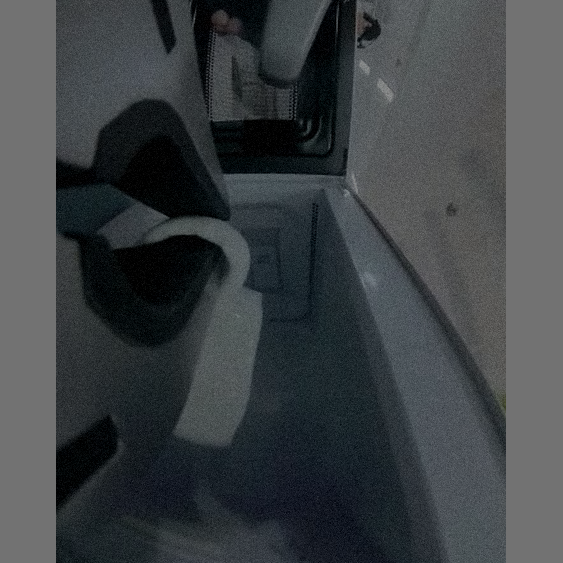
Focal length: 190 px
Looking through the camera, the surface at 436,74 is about 92.6 cm away.
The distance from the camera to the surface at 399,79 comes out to 123.2 cm.
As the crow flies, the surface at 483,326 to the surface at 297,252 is 349.5 cm.
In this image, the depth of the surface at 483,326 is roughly 197.7 cm.
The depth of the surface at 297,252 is 28.0 cm.
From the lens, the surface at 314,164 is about 18.7 cm away.
